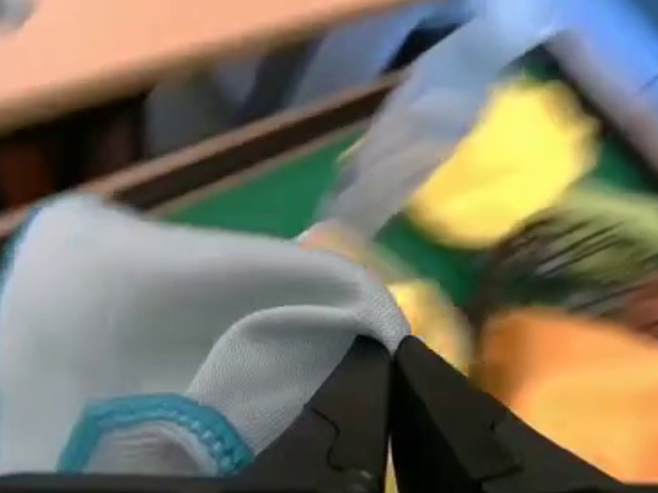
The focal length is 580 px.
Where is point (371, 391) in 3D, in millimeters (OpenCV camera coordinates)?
(6, 20, 79)

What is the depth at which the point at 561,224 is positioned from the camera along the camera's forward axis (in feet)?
1.567

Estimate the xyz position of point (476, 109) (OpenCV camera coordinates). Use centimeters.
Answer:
(9.2, -8.6, 36.5)

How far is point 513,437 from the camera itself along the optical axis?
66 millimetres

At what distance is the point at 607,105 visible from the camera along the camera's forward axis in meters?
0.792

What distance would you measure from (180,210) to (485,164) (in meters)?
0.299

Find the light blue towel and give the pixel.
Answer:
(171, 357)

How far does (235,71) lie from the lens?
0.584 m

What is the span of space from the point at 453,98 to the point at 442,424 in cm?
31.4

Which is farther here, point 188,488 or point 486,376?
point 486,376

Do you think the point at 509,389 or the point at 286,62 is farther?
the point at 286,62

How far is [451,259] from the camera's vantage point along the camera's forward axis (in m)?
0.540

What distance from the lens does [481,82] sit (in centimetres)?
35.0

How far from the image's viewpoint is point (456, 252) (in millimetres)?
546

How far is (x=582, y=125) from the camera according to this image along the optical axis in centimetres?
75.0

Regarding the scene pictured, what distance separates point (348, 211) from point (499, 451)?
398 millimetres

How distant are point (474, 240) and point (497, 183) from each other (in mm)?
68

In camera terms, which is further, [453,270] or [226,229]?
[453,270]
